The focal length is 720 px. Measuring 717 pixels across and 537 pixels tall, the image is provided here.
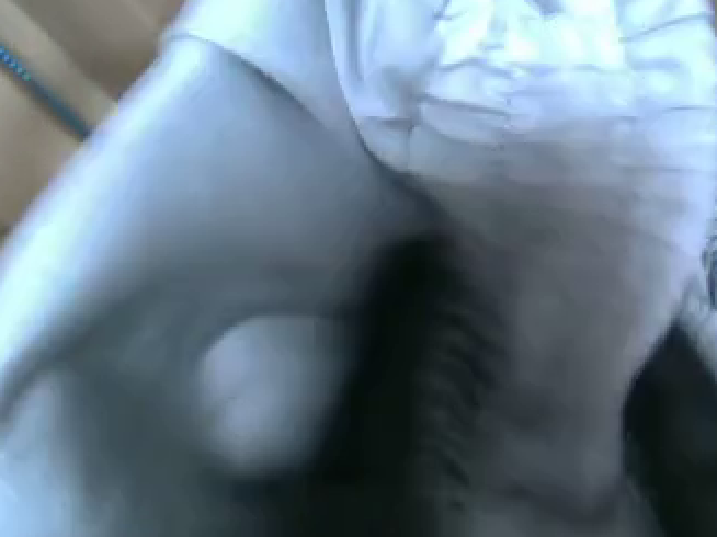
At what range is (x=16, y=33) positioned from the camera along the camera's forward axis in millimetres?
555

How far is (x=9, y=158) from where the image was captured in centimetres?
60.2

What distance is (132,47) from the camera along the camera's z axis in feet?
1.991

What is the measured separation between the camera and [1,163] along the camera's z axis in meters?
0.601

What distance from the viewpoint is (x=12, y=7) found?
1.788 feet
